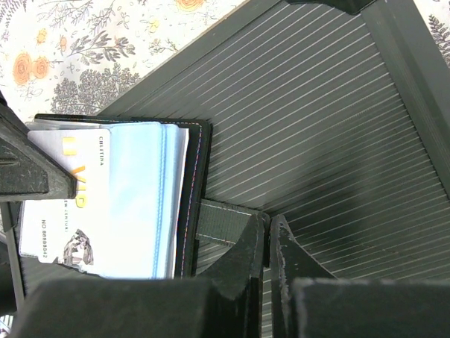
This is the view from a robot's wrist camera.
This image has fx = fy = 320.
What lateral offset separates the pale VIP card at pixel (63, 224) from the gripper's fingertips? Measure in cm. Leave out the unit. Positive means right. -> -13.2
After going 1.2 cm forward, am I still short of the pale VIP card at pixel (63, 224)? Return a boolean. -> true
